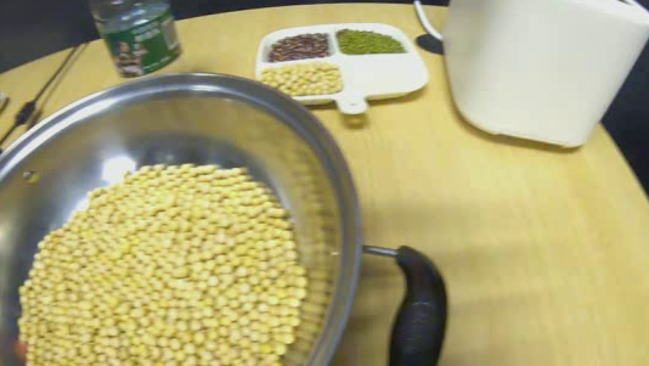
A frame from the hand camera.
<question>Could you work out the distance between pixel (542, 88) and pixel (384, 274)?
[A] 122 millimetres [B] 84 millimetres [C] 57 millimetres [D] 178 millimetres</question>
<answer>[D]</answer>
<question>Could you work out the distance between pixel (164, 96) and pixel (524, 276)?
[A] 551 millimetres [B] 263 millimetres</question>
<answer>[B]</answer>
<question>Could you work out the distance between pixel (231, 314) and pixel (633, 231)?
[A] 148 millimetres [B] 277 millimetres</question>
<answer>[B]</answer>
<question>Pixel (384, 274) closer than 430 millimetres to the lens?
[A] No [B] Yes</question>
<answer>[B]</answer>
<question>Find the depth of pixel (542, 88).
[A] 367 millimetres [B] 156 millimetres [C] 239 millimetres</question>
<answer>[C]</answer>
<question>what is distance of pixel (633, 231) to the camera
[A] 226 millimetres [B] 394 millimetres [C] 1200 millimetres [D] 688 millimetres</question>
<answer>[A]</answer>
